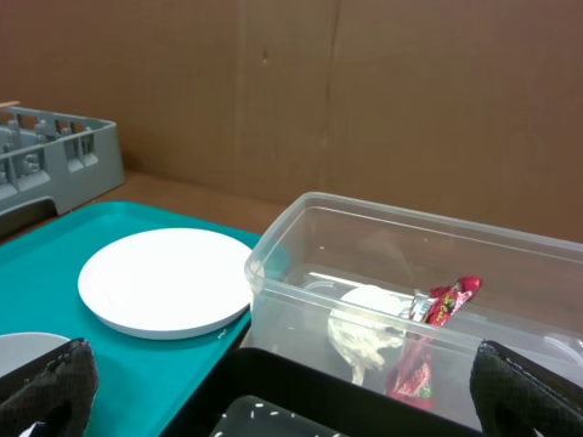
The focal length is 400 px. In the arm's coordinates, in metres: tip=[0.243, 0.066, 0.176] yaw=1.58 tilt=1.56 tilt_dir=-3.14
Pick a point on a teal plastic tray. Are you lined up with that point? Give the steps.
Teal plastic tray: at (9, 293)
Spot straight below the gripper: below the image
Gap right in the image ≈ -0.258 m
Gap up in the image ≈ 0.248 m
Image right, in the arm's axes = (cos(yaw), sin(yaw)) = (cos(1.58), sin(1.58)) = (-0.009, 1.000)
Image up, in the arm's axes = (-sin(yaw), cos(yaw)) = (-1.000, -0.009)
Move = gap right * image right + gap up * image up = -0.258 * (-0.009, 1.000) + 0.248 * (-1.000, -0.009) = (-0.246, -0.260) m
Goal = tip + move = (0.243, 0.066) + (-0.246, -0.260) = (-0.003, -0.194) m
Length of the move = sqrt((-0.246)^2 + (-0.260)^2) = 0.358 m
Lined up (within 0.02 m)? 0.358 >= 0.02, so no
